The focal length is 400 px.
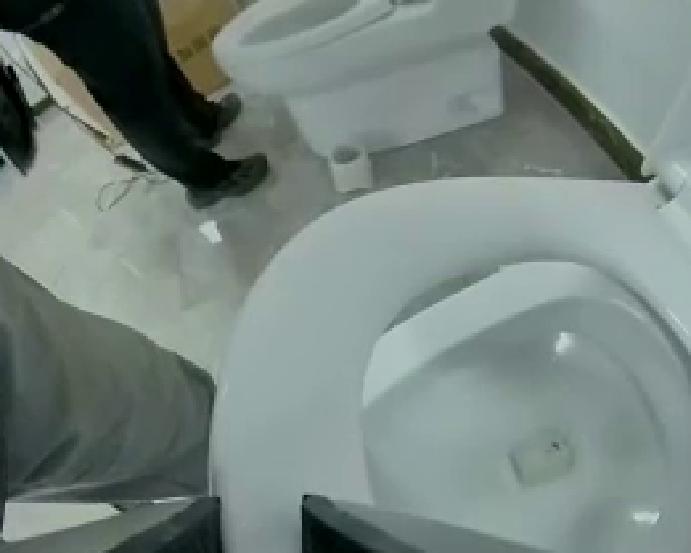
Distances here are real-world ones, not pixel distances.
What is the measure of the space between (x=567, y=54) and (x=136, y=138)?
114.0 centimetres

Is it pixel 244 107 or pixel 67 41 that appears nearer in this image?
pixel 67 41

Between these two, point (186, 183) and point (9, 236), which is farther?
point (9, 236)

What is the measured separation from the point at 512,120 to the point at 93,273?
142.9 centimetres

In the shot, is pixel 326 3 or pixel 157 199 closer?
pixel 326 3

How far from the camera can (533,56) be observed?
1083 mm

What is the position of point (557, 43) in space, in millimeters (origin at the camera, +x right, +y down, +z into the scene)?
(574, -610, 957)

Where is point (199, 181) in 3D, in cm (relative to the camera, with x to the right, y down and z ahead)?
(-42.5, -29.0, 112.2)

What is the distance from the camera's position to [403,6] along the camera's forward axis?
2.622ft

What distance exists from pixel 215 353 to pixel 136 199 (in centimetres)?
78.9

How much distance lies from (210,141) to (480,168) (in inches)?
35.89

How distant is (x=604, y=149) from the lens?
0.94 m

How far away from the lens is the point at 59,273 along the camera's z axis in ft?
4.24

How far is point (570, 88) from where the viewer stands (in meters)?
0.99

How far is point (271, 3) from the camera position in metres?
0.94

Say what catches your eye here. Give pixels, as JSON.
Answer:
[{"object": "toilet seat", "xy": [295, 332]}, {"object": "bowl", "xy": [599, 377]}]

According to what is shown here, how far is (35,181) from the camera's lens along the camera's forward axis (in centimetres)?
175.3

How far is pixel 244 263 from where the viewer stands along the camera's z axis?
107.2 cm
